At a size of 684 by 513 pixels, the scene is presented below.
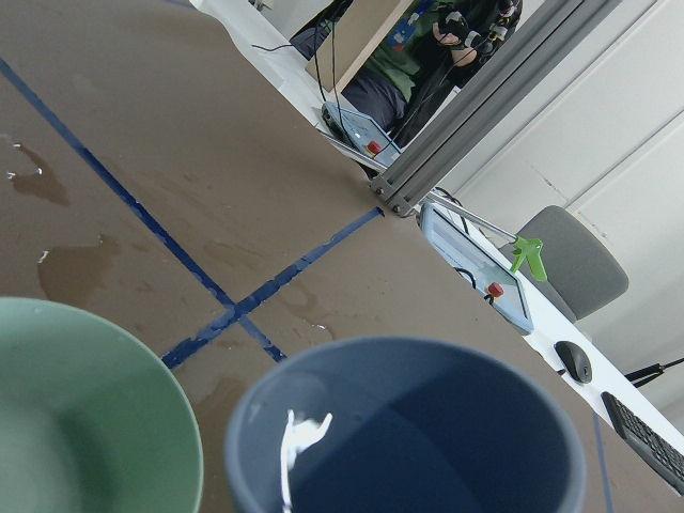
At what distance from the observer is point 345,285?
1.494 feet

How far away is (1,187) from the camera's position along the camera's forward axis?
10.84 inches

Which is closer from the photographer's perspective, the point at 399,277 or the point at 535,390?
the point at 535,390

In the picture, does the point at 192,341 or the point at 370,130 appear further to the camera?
the point at 370,130

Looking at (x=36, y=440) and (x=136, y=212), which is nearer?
(x=36, y=440)

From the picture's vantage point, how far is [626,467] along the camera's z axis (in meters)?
0.62

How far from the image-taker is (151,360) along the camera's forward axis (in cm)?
21.2

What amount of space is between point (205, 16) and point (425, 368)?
709 millimetres

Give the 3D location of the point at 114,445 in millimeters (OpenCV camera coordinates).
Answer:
(-97, 81, 210)

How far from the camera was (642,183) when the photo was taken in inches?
88.92

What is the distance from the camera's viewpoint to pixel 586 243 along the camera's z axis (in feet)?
6.25

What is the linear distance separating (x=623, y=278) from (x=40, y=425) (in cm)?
203.4

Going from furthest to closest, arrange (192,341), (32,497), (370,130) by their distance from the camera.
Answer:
(370,130), (192,341), (32,497)

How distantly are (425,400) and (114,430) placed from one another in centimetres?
14.2

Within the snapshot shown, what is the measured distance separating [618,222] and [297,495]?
8.453 feet

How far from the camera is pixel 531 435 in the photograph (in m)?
0.14

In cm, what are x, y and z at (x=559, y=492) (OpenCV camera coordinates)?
(5.5, 6.0, 12.5)

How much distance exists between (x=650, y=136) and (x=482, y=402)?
2.51 m

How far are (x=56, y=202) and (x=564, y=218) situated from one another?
6.390 feet

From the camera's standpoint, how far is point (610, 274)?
1.87 meters

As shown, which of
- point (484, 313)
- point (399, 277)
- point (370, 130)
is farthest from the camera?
point (370, 130)

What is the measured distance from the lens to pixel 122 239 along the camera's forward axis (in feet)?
1.02

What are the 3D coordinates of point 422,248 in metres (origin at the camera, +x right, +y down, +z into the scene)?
(0.105, -0.008, 0.653)
